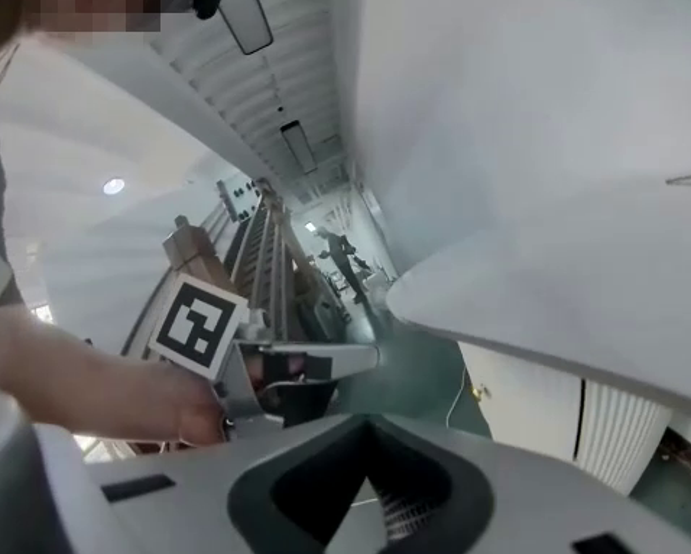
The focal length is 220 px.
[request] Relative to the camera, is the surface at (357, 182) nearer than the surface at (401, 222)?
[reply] no
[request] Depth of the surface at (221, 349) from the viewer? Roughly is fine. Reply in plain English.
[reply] Its depth is about 14 cm.
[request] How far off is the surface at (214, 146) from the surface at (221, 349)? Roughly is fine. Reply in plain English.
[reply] Somewhere around 241 cm.
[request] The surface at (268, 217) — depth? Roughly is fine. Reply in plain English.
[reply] I'd estimate 239 cm.
